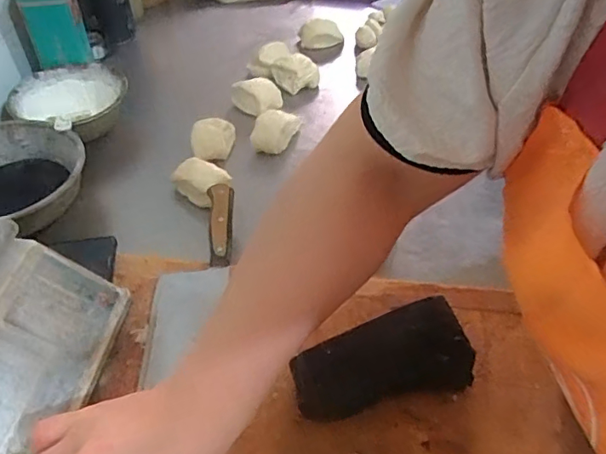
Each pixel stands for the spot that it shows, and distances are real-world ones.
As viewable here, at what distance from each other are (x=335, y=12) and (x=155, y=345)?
827 millimetres

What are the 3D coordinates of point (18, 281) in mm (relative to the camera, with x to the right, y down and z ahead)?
(-244, 47, 441)

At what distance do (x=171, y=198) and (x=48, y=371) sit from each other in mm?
341

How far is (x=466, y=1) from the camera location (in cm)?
27.4

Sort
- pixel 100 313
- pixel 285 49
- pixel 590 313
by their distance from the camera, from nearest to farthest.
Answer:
pixel 590 313 → pixel 100 313 → pixel 285 49

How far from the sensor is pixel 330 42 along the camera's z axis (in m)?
0.941

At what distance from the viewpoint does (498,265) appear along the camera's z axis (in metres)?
0.602

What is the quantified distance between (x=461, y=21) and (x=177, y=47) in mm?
795

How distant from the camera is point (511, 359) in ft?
1.583

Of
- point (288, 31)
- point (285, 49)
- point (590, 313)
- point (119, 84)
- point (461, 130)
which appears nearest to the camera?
point (590, 313)

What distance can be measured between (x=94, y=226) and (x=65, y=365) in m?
0.249

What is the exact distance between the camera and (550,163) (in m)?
0.294

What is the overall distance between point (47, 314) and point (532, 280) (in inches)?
15.24

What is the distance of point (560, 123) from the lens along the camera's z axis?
272 mm

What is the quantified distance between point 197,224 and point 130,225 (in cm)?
8.4

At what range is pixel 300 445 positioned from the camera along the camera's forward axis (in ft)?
1.423

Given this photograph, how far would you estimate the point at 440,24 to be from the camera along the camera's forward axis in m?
0.294

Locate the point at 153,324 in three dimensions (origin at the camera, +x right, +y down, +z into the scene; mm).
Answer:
(-151, 99, 521)

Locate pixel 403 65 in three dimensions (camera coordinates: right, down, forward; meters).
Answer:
(0.060, -0.096, 0.305)

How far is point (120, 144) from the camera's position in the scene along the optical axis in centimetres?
79.5

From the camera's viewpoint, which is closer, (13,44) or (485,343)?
(485,343)

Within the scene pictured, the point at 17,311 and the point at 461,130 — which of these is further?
the point at 17,311

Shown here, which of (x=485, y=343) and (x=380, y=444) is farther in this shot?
(x=485, y=343)
